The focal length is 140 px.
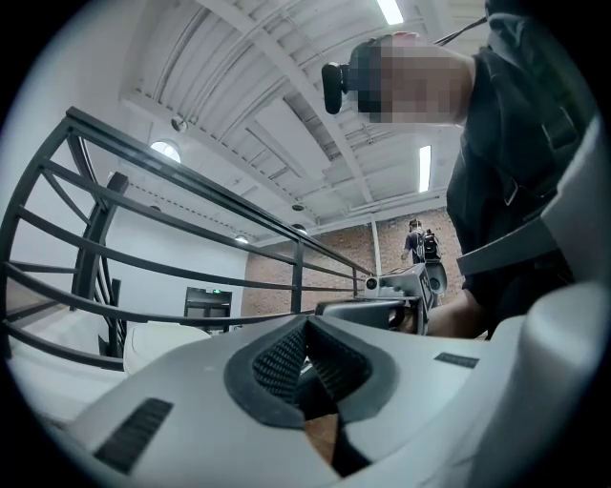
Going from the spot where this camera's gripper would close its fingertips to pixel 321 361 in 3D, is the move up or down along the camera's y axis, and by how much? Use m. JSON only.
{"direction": "down", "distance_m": 0.030}

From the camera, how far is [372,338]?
0.209ft

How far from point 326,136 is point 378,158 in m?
1.33

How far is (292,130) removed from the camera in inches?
82.31

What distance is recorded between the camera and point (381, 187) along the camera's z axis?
3.73 meters

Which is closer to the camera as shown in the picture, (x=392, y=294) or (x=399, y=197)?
(x=392, y=294)

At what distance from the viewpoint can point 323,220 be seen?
5.49 meters

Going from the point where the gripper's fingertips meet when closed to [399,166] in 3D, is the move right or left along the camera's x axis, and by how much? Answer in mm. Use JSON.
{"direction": "right", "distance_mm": 2266}

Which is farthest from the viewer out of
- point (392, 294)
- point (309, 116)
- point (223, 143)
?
point (223, 143)

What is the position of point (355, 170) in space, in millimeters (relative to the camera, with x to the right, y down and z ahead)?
(1161, -1708, 3100)

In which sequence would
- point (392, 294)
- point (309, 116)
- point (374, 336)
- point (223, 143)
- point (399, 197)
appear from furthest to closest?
point (399, 197), point (223, 143), point (309, 116), point (392, 294), point (374, 336)

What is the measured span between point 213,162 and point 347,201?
4002mm

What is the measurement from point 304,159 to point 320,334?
3.17 m

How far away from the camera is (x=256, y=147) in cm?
272.2

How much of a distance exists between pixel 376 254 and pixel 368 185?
207.3 centimetres

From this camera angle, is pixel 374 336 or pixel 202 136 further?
pixel 202 136

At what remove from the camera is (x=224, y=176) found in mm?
3390

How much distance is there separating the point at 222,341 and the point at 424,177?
3967mm

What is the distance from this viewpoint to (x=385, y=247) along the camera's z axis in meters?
4.20

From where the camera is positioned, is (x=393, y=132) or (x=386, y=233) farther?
(x=386, y=233)

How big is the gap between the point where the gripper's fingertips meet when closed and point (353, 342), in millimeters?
49

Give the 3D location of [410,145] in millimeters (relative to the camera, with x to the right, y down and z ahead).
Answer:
(2205, -2071, 2331)

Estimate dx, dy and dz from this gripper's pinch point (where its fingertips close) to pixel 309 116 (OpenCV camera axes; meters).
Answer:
(0.052, -2.299, 1.980)

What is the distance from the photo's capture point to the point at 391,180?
3424mm

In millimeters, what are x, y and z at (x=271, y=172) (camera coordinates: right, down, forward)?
(-905, -1809, 3487)

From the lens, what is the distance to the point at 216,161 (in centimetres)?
285.8

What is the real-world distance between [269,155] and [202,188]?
2976 millimetres
